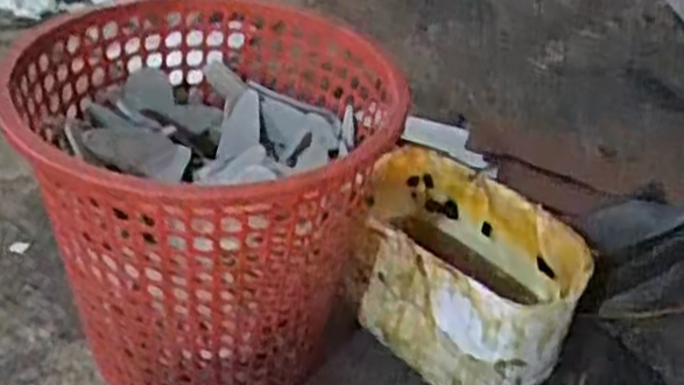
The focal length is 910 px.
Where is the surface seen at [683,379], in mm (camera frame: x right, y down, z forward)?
(274, 150, 717)

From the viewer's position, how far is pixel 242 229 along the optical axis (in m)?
0.537

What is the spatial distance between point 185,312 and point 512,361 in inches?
9.15

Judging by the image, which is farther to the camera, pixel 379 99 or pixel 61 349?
pixel 61 349

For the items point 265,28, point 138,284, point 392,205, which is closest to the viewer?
point 138,284

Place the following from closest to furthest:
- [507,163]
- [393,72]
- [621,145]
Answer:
1. [393,72]
2. [507,163]
3. [621,145]

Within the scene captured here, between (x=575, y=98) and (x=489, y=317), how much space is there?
0.552 metres

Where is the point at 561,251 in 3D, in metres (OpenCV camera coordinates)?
(0.164, 0.044, 0.673)

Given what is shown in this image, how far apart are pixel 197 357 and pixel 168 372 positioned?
0.031 metres

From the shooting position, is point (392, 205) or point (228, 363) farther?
point (392, 205)

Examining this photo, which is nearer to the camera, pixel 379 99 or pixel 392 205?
pixel 379 99

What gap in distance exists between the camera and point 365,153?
53.6 centimetres

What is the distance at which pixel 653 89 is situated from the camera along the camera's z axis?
1076mm

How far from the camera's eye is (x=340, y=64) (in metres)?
0.669

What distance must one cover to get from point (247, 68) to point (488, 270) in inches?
10.25

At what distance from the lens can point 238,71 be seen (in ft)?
2.377

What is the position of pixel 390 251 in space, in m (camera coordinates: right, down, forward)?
(0.037, 0.044, 0.676)

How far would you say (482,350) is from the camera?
0.652 metres

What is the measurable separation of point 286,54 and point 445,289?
0.717 ft

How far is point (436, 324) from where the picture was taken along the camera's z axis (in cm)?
67.3

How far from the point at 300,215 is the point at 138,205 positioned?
0.308ft

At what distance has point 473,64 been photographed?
1107 mm

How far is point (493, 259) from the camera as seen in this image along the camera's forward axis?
0.754 metres
